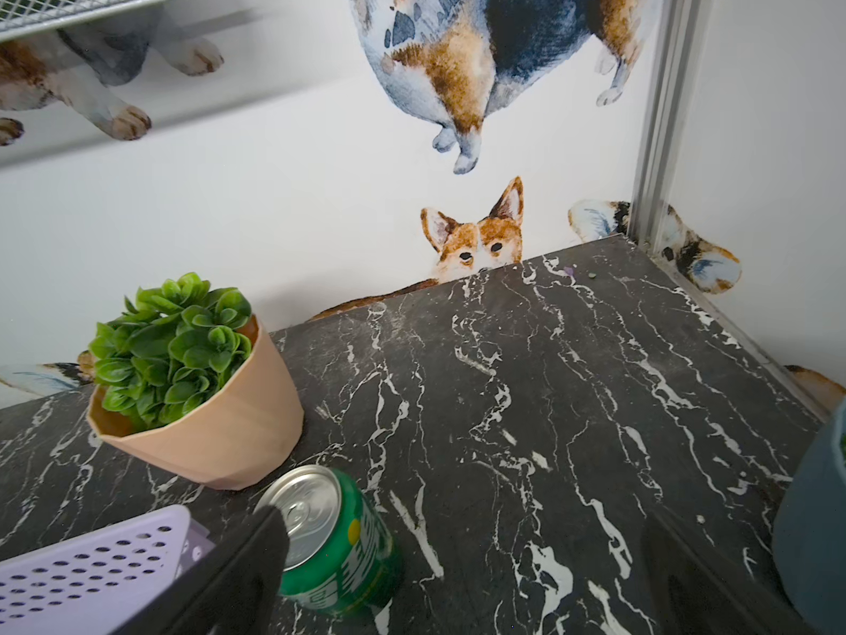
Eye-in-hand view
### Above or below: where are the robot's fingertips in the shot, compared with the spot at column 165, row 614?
Above.

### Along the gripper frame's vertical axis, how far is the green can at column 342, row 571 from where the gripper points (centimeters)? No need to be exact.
Down 12 centimeters.

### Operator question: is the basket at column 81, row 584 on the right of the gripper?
No.

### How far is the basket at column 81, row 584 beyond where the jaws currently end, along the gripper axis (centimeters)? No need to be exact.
Approximately 9 centimeters.

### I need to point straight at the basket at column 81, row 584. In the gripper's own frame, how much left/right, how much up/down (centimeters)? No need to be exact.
Left 28 centimeters, then down 19 centimeters.

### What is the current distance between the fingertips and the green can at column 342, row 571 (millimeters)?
Approximately 154 millimeters.

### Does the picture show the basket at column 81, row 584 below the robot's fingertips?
Yes.

